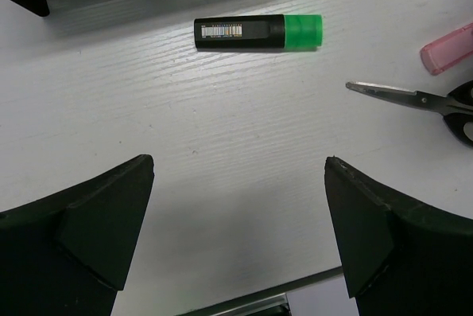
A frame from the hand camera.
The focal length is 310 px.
Question: Do you know how far the fingertips are from the green cap, in inches?
Answer: 5.9 in

Question: Tell the distance of the fingers tips to the scissors. Answer in inches.
Answer: 9.3 in

